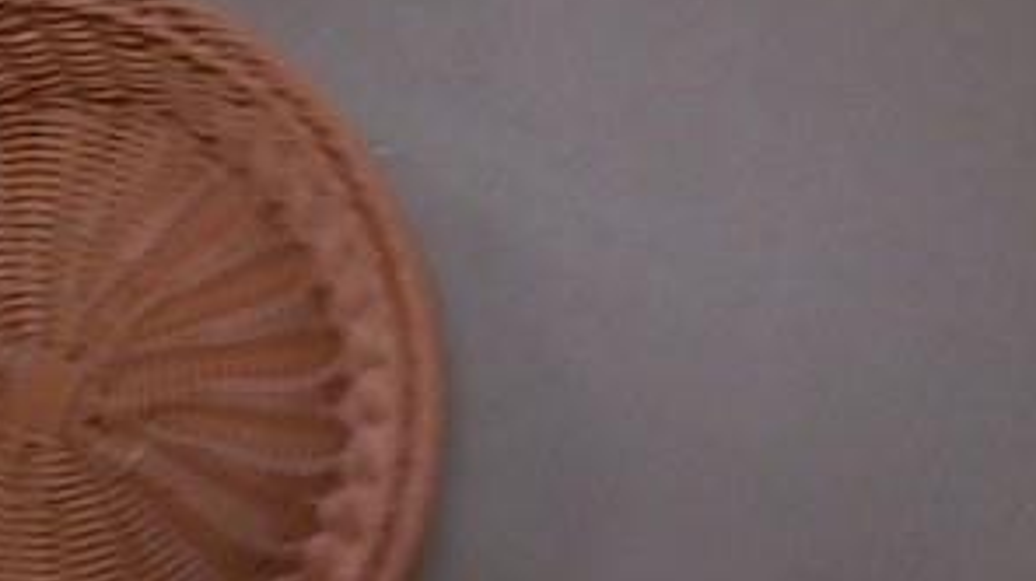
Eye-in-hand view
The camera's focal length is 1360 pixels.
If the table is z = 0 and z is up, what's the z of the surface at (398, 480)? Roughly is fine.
Its height is 6 cm.
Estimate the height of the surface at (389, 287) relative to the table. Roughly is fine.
Its height is 6 cm.
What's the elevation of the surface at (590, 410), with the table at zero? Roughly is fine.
Its height is 0 cm.
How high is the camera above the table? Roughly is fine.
It's 50 cm up.
